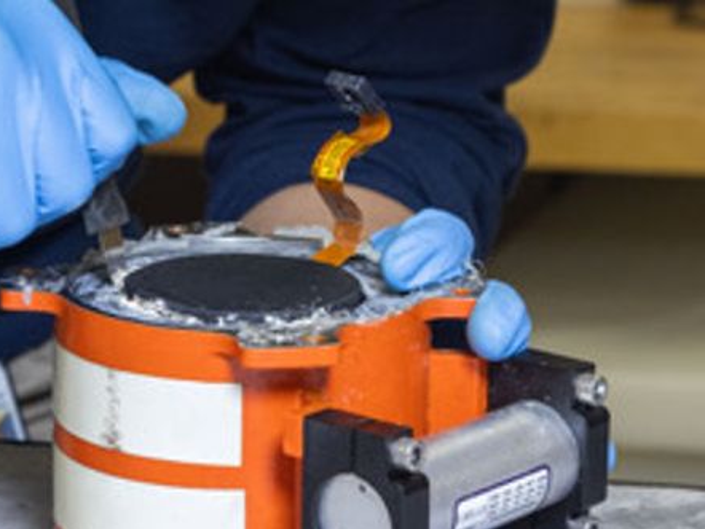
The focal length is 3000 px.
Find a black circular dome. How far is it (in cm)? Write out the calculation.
Pixel: (244, 286)
Edges: (126, 282), (362, 292)
Apparent size = √((362 − 126)² + (292 − 282)²) = 236 px
Real size ≈ 8.0 cm
Depth = focal length × real size ÷ apparent size = 3000 × 8.0 ÷ 236 = 101.7 cm
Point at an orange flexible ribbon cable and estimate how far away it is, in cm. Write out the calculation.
Pixel: (340, 160)
Edges: (334, 265), (359, 77)
Apparent size = √((359 − 334)² + (265 − 77)²) = 190 px
Real size ≈ 6.6 cm
Depth = focal length × real size ÷ apparent size = 3000 × 6.6 ÷ 190 = 104.2 cm
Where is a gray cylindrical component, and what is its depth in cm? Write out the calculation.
Pixel: (496, 470)
Edges: (429, 509), (570, 429)
Apparent size = √((570 − 429)² + (509 − 429)²) = 162 px
Real size ≈ 5.4 cm
Depth = focal length × real size ÷ apparent size = 3000 × 5.4 ÷ 162 = 100.0 cm
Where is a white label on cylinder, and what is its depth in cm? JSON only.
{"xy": [150, 520], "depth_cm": 99.6}
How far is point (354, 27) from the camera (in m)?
1.378
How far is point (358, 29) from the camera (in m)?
1.377
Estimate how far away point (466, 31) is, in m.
1.384
